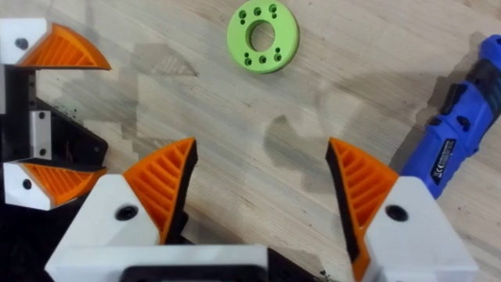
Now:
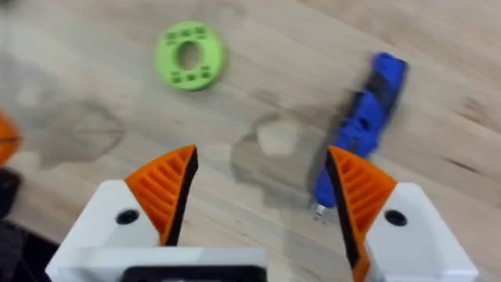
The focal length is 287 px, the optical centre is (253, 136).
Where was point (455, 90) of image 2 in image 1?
out of view
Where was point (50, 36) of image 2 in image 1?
[131, 14]
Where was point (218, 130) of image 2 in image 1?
[287, 116]
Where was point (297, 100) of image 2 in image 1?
[379, 89]
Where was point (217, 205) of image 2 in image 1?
[280, 192]
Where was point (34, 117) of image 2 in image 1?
[117, 92]
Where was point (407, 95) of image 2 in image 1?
out of view
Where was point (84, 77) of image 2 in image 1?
[160, 56]
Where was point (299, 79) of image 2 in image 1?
[384, 65]
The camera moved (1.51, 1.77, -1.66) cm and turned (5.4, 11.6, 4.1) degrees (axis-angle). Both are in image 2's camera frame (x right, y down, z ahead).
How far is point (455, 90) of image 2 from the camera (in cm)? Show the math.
Same point in image 1: out of view, so can't triangulate
Depth ≈ 37.2 cm
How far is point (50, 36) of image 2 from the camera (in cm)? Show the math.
Same point in image 1: (131, 14)
Lens distortion: small
Corrected for the turn = (131, 14) rotated by (-5.4, -11.6, -4.1) degrees = (52, 44)
Disparity in y = 44 − 36 = 8 px, too small to triangulate
Depth ≈ 40.2 cm
